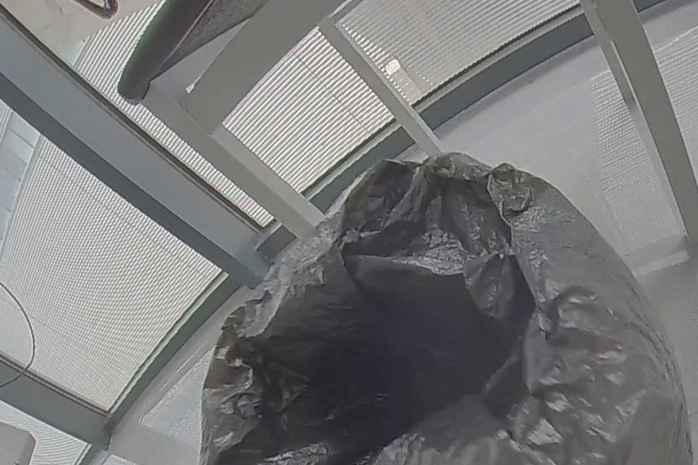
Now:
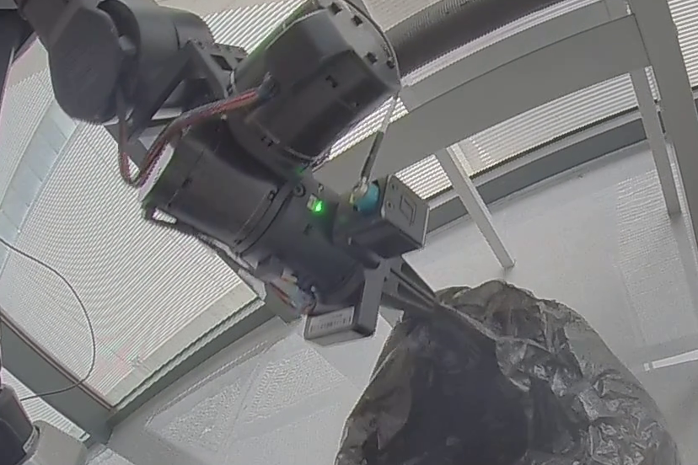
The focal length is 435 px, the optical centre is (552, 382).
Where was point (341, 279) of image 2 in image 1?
moved
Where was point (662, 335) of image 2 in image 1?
[627, 224]
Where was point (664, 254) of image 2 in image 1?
[624, 142]
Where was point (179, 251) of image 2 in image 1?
[136, 238]
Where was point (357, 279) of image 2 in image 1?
moved
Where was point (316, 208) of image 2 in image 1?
moved
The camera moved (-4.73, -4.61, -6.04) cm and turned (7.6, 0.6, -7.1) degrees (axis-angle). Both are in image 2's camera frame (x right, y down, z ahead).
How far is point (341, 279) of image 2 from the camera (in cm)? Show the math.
In image 1: it moved, so can't triangulate
Depth by eye ≈ 21.2 cm
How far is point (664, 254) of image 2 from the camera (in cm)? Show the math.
In image 1: (624, 142)
Lens distortion: too large to triangulate
Depth by eye ≈ 68.2 cm
